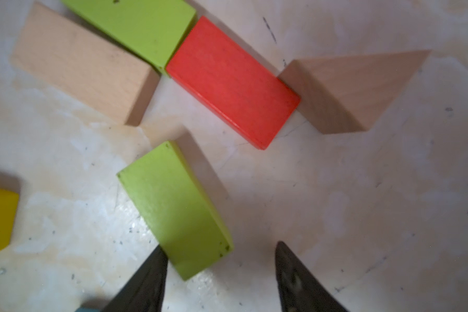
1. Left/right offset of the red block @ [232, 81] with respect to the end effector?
Lining my fingers up with the red block @ [232, 81] takes a sideways move of 6 millimeters right.
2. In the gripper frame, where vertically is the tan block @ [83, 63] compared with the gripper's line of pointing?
The vertical component of the tan block @ [83, 63]'s offset from the gripper axis, in the wrist image, is 87 millimeters up.
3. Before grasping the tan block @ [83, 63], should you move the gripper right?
No
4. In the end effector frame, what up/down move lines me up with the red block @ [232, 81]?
In tool coordinates, the vertical delta from the gripper's pointing axis to the red block @ [232, 81] is 79 millimeters up.
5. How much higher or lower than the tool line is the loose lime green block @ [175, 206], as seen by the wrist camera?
To line the gripper up with the loose lime green block @ [175, 206] in its own frame, it must move 28 millimeters up.
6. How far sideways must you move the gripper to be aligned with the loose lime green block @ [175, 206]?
In the left-right direction, the loose lime green block @ [175, 206] is displaced from the claw by 21 millimeters left.
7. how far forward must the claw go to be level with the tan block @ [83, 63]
To be level with the tan block @ [83, 63], the gripper must still advance 29 millimeters.
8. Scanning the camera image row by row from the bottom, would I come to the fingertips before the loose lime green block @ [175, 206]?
Yes.
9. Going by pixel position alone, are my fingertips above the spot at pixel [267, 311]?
Yes.
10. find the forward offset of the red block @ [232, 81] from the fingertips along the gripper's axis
The red block @ [232, 81] lies ahead of the gripper tips, along the gripper axis, by 28 millimeters.
